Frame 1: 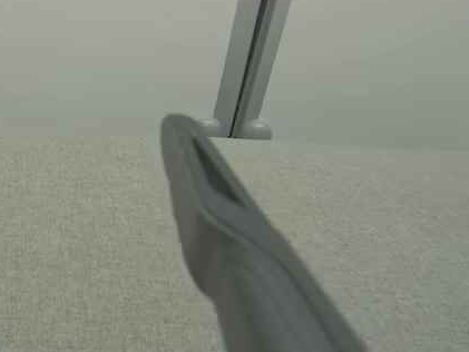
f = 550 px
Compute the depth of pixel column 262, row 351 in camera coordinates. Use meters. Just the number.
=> 0.070
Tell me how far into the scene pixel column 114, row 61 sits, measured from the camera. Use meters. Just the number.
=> 0.714
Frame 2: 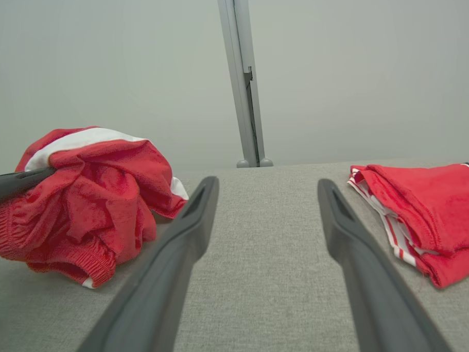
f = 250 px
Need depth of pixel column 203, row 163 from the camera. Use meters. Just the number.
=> 0.806
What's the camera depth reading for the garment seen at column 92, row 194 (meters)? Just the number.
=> 0.239
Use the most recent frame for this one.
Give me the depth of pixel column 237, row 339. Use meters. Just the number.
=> 0.192
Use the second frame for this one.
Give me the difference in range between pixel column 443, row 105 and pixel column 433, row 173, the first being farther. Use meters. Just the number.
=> 0.283
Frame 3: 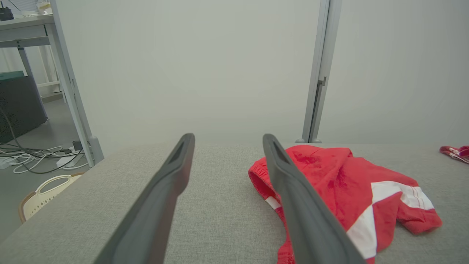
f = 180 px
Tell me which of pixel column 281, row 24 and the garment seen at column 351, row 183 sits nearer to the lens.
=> garment seen at column 351, row 183
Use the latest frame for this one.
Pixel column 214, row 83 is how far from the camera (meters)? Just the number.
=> 0.742
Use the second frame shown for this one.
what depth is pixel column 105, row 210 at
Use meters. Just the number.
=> 0.247
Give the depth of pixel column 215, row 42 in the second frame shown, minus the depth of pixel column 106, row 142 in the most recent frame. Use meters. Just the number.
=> -0.275
